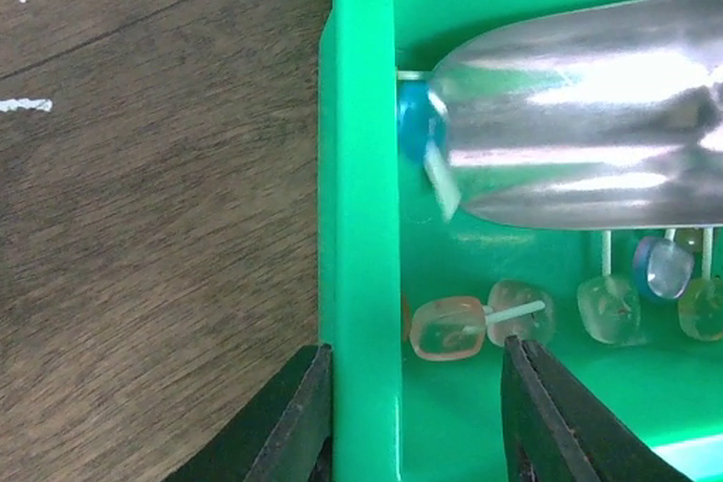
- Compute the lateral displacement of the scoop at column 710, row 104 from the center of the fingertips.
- The side offset from the fingertips to the scoop works out to 2.8 inches to the right.
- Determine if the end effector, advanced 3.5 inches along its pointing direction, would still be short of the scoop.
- No
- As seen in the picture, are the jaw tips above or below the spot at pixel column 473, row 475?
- The jaw tips appear above the spot at pixel column 473, row 475 in the picture.
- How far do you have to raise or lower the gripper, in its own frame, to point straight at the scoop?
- The up/down move of the end effector in its own frame that lines it up with the scoop is 1.2 inches up.
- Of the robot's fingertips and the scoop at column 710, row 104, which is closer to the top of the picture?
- The scoop at column 710, row 104 is nearer the top of the picture than the robot's fingertips.
